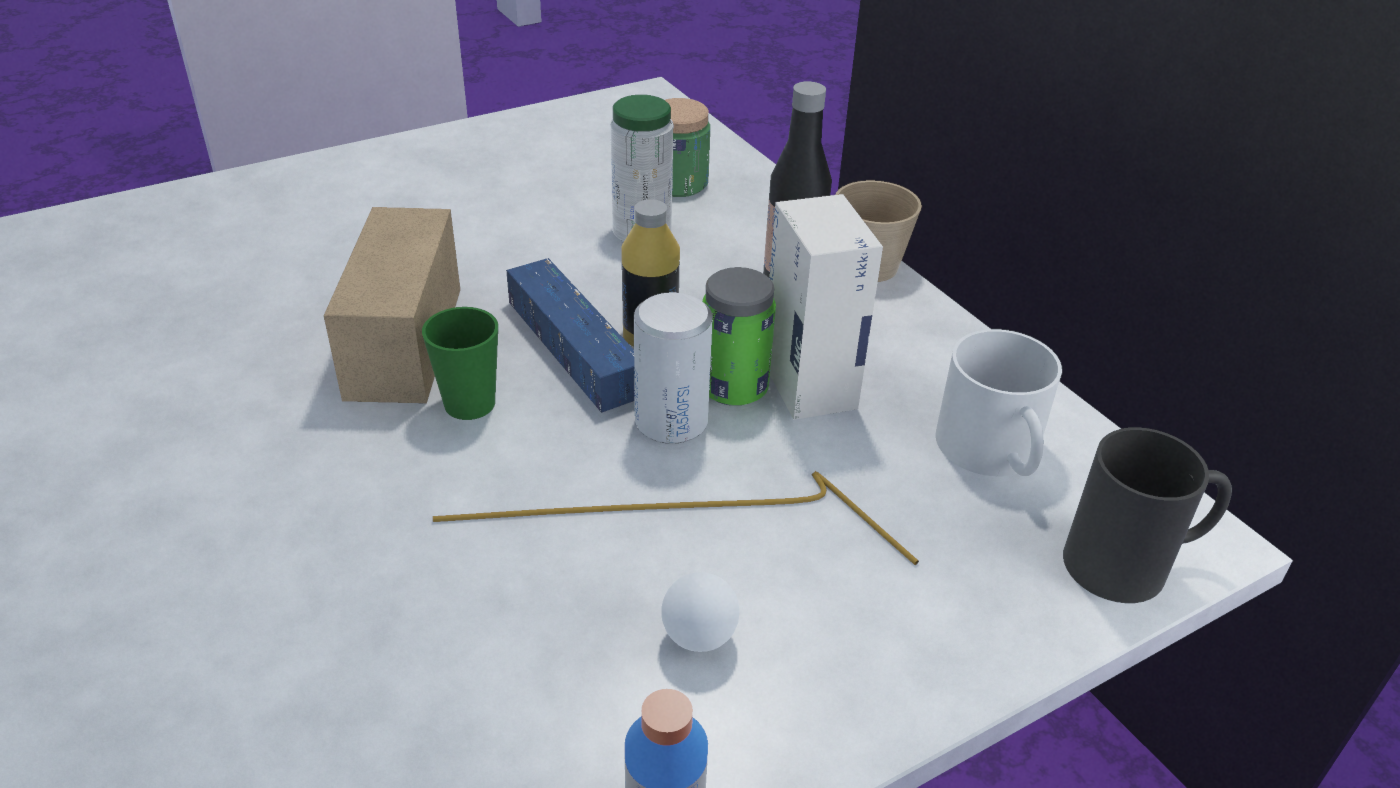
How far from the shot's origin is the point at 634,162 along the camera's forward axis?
1196 mm

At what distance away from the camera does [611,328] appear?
3.525ft

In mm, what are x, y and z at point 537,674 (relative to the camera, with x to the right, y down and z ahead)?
(-116, 200, 816)

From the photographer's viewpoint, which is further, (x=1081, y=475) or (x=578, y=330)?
(x=578, y=330)

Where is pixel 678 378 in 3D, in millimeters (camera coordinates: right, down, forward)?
(-18, -13, 962)

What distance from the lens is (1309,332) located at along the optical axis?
4.092 feet

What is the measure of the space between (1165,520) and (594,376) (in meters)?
0.488

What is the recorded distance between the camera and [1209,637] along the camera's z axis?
1513 millimetres

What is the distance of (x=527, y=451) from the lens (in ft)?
3.278

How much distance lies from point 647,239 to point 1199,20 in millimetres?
680

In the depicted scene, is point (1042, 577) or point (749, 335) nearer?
point (1042, 577)

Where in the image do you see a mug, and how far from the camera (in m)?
(1133, 525), 0.835 m

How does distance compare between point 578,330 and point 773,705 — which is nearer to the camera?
point 773,705

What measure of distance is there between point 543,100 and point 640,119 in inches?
89.85

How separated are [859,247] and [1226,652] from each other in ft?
2.983

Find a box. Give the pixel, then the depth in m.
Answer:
(574, 333), 1.067 m

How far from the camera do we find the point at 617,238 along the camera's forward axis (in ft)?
4.194

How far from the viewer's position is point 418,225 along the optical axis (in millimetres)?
1102

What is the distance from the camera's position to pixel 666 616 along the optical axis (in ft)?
2.670
